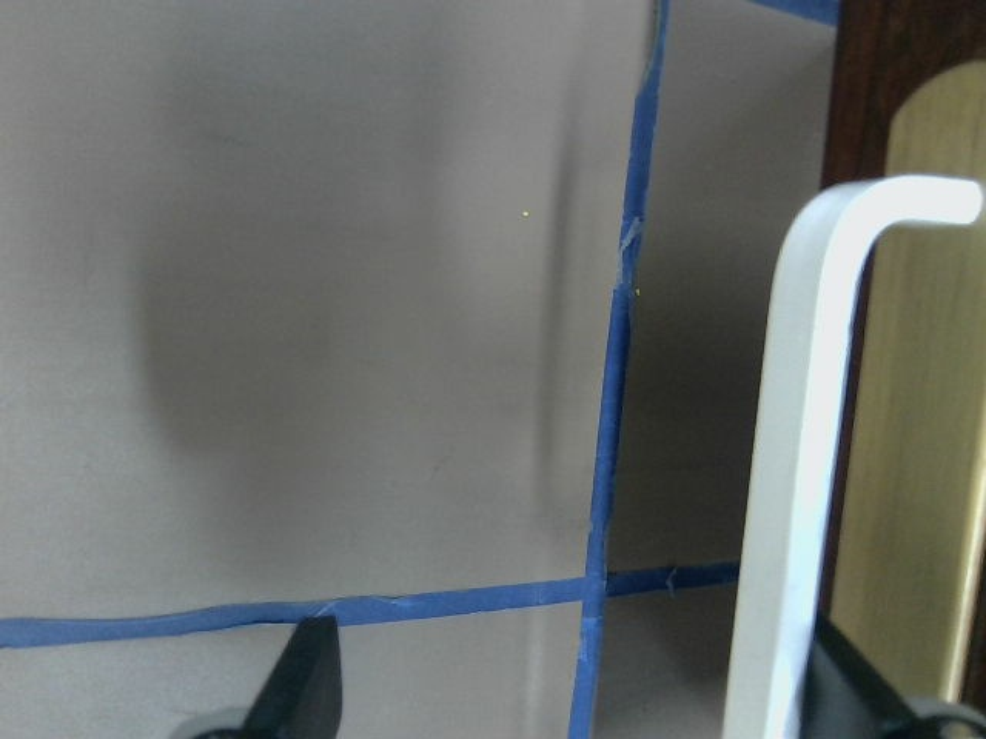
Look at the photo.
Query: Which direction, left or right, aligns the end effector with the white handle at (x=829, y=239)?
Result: right
